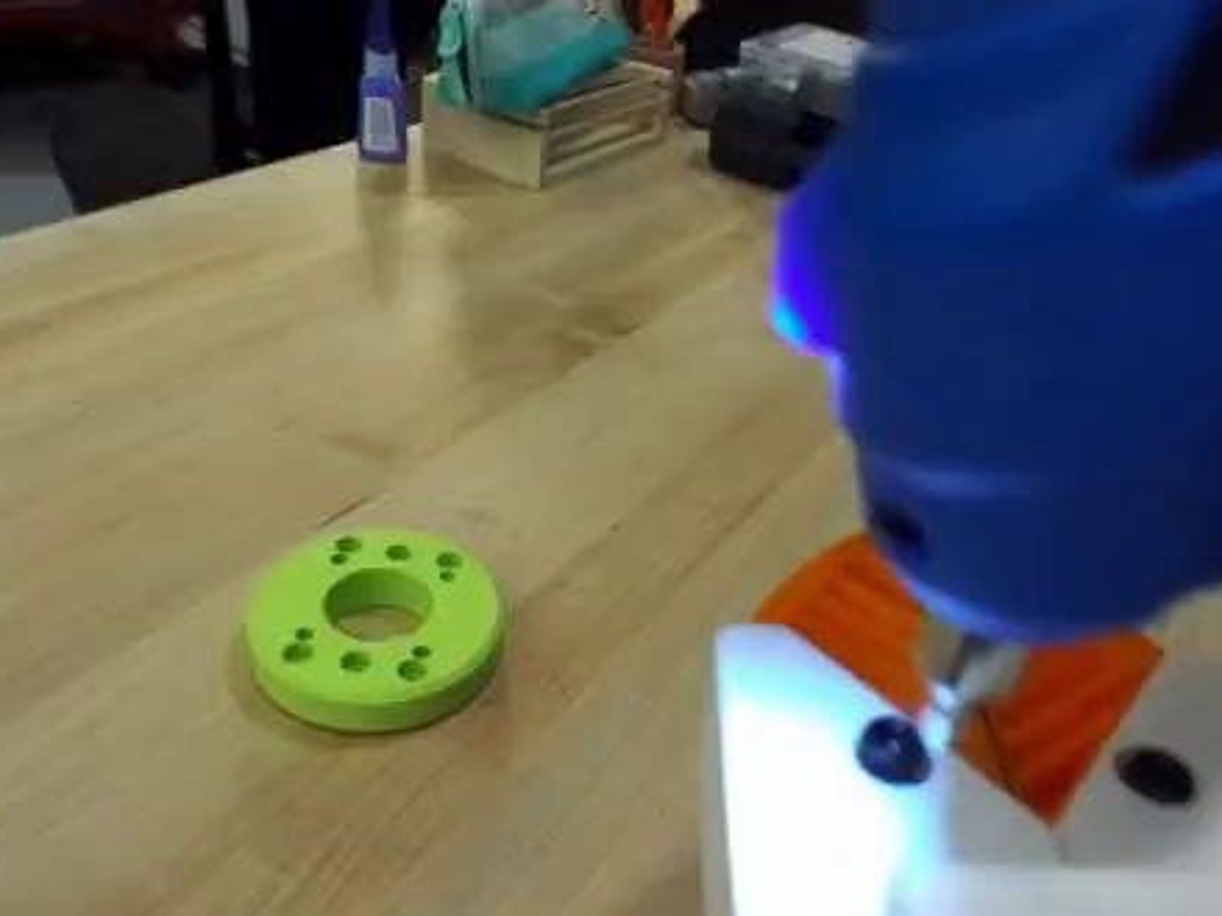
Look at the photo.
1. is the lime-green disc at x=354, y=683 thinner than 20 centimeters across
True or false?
true
